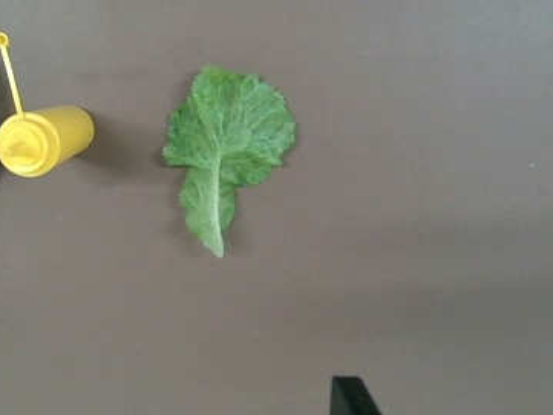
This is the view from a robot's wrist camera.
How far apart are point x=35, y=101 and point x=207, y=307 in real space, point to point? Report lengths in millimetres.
263 millimetres
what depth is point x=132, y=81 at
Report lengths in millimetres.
547 millimetres
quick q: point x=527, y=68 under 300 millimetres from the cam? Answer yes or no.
no
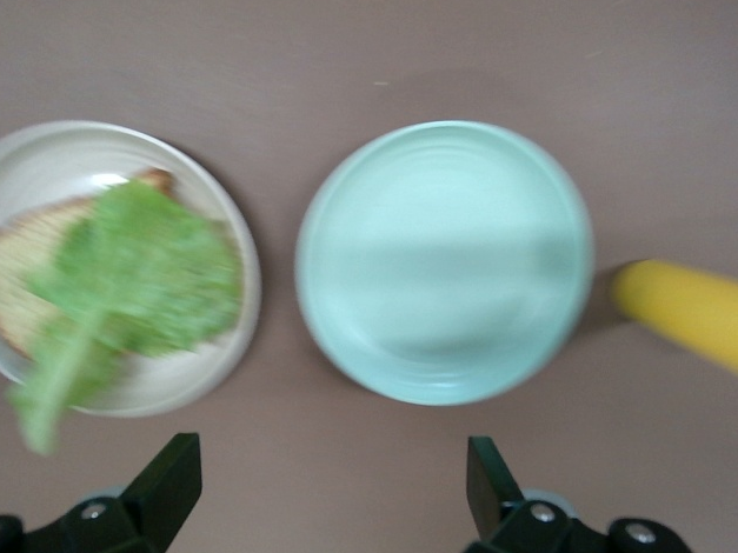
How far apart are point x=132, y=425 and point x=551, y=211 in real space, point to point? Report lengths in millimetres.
355 millimetres
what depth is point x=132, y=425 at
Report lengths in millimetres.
354 millimetres
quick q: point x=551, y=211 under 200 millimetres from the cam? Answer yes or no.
no
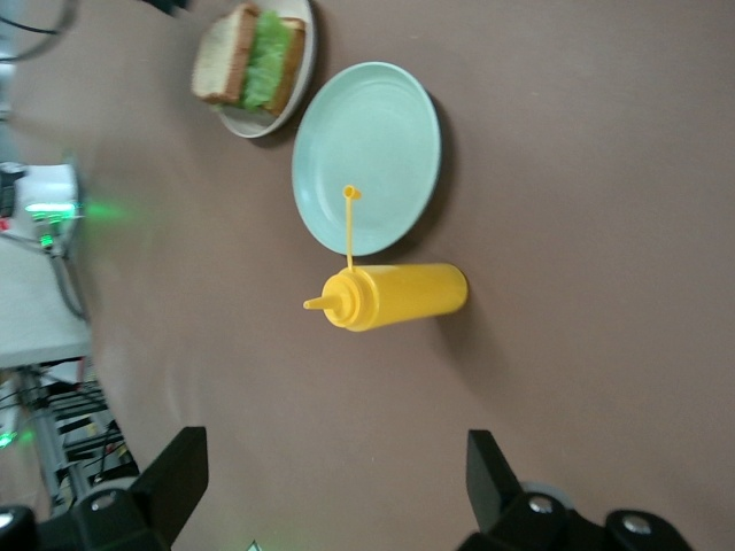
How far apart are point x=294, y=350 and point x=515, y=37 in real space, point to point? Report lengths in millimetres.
421 millimetres
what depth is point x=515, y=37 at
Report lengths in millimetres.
378 millimetres
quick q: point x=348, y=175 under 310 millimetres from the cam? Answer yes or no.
no
